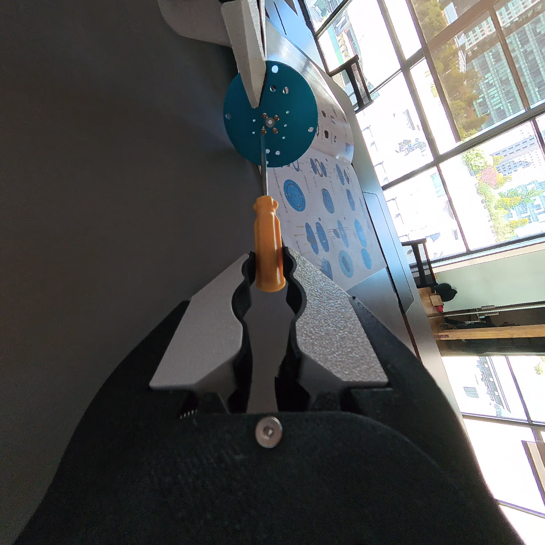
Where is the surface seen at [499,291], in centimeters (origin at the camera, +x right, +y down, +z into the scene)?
(255.7, 21.9, 257.9)

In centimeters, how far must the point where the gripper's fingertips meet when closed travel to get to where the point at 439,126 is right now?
369.4

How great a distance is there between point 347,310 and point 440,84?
12.674ft

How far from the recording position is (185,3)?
13.5cm

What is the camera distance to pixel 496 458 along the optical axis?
3044mm

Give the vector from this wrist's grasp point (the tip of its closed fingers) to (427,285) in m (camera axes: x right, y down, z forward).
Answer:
(1.274, 0.121, 1.723)

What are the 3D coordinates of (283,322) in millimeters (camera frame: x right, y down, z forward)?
(10, 44, 205)

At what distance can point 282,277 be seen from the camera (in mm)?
140

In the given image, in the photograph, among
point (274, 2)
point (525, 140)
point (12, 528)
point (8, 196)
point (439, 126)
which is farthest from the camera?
point (439, 126)

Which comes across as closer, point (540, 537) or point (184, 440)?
point (184, 440)

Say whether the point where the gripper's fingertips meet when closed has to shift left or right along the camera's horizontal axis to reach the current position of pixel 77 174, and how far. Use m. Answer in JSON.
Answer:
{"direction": "left", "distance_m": 0.102}

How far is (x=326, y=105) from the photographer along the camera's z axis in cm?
37.4

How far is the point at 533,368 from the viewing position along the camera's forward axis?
2.659 metres

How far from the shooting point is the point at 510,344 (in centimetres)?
257.7

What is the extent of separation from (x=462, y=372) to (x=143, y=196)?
425.1 centimetres

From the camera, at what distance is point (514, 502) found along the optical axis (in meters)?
3.009

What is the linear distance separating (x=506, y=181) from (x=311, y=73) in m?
3.305

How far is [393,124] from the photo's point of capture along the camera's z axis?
3.025 m

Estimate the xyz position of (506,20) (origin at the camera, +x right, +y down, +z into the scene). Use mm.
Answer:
(2292, -2470, 2237)

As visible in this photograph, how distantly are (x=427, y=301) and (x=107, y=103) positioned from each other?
10.843ft

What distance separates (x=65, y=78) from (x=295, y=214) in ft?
0.655

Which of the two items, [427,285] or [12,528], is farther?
[427,285]

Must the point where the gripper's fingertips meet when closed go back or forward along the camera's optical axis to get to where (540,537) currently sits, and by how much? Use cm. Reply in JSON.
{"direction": "forward", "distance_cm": 275.4}

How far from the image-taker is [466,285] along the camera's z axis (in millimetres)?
2752

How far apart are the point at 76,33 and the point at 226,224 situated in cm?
14.2

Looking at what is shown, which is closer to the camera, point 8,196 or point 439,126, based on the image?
point 8,196

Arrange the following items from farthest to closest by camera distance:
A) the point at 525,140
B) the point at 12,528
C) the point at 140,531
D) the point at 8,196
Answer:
the point at 525,140 > the point at 8,196 > the point at 12,528 > the point at 140,531
